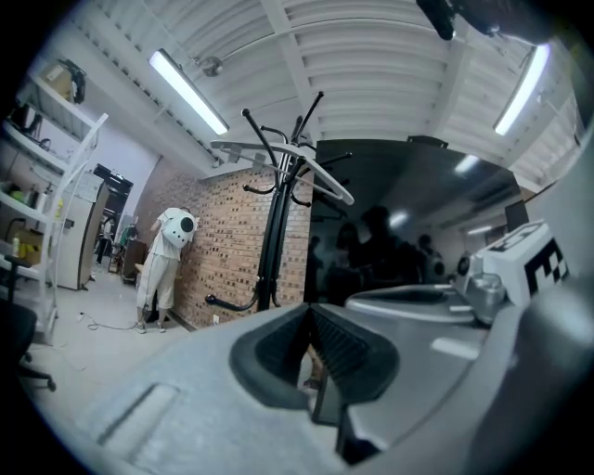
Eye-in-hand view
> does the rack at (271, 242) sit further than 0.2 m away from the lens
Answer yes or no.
yes
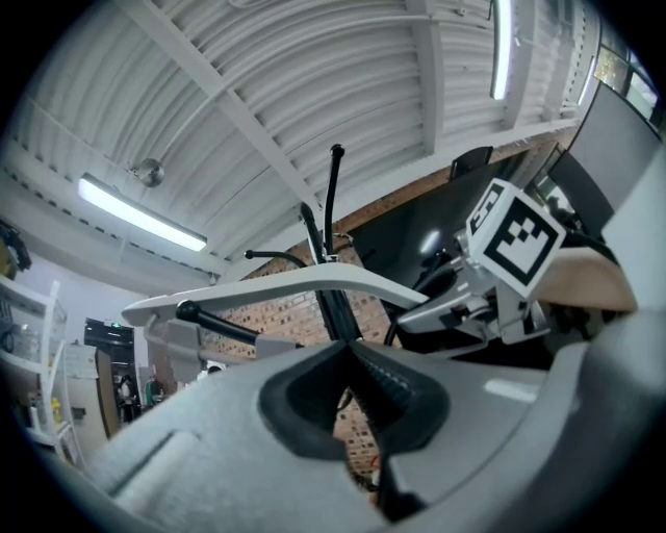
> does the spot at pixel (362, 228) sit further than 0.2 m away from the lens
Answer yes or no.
yes
